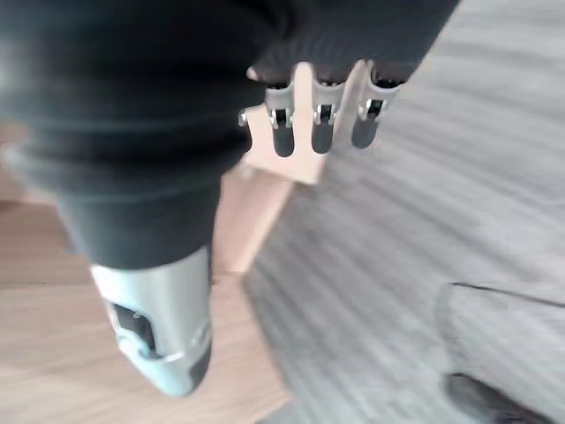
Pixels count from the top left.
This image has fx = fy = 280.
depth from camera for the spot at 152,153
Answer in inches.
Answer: About 2.1 inches.
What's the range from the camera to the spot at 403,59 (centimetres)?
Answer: About 8.4 centimetres.
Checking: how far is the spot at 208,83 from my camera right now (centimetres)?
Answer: About 5.4 centimetres.
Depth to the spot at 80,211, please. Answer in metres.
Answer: About 0.061 metres.
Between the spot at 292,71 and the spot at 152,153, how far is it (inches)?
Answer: About 3.8 inches.
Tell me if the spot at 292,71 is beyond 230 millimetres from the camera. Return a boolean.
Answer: False
